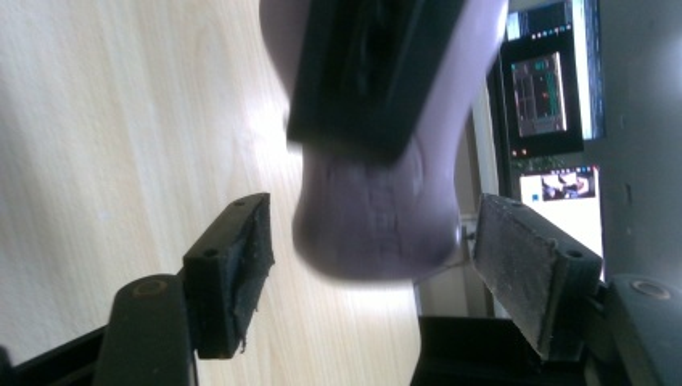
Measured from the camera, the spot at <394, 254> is 9.6 centimeters away.
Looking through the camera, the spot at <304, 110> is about 6.2 centimeters away.
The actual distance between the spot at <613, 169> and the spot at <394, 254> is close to 227.6 centimeters.
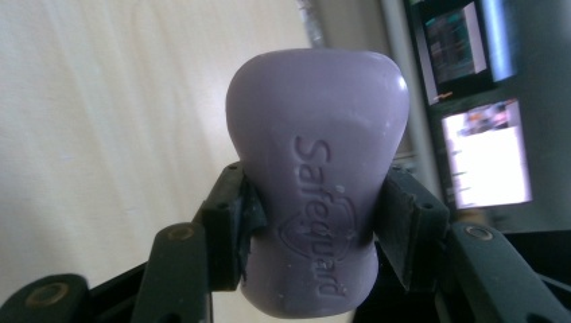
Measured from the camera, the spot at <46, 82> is 14.9 centimeters away.
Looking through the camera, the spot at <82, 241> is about 15.1 centimeters away.
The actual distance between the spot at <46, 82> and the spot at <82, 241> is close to 8.4 centimeters.
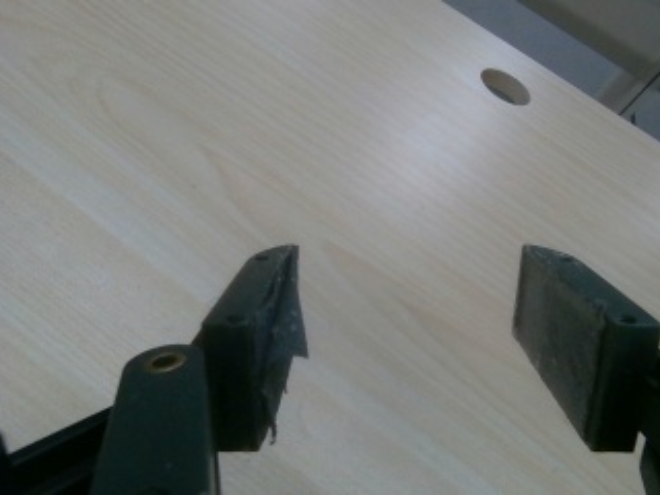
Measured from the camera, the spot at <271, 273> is 8.9 centimeters away.
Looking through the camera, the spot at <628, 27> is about 131.7 centimeters away.
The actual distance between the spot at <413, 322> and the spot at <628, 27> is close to 158.5 centimeters.
